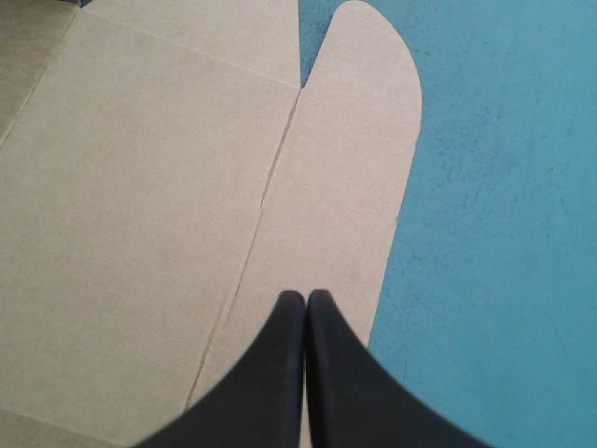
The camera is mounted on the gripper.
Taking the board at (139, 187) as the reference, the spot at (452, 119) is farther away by 0.051 m.
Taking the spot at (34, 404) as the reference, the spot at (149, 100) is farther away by 0.073 m.
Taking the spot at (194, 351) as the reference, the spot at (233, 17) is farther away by 0.087 m.
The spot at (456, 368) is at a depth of 0.315 m.
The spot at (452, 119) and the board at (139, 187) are 0.251 m apart.
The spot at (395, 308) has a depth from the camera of 0.323 m.
